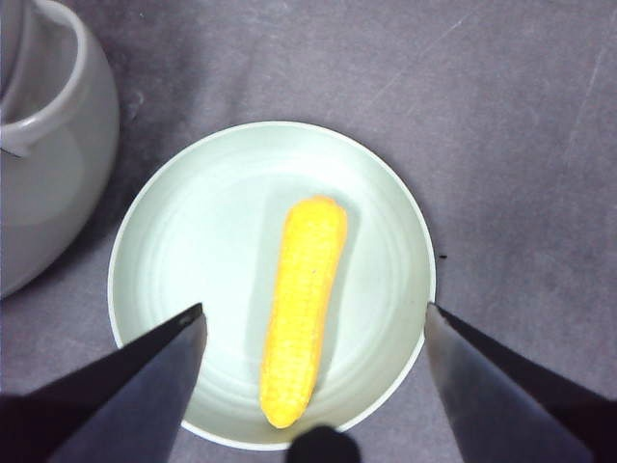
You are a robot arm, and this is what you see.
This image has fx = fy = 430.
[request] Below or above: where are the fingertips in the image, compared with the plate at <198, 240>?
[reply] below
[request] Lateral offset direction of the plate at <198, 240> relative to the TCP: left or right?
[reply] left
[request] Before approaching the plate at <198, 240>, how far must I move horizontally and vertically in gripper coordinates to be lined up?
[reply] left by 80 mm, down by 41 mm
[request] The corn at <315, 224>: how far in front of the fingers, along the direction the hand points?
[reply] 127 mm
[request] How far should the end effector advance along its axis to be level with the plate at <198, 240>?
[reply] 157 mm
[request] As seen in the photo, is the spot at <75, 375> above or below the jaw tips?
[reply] below
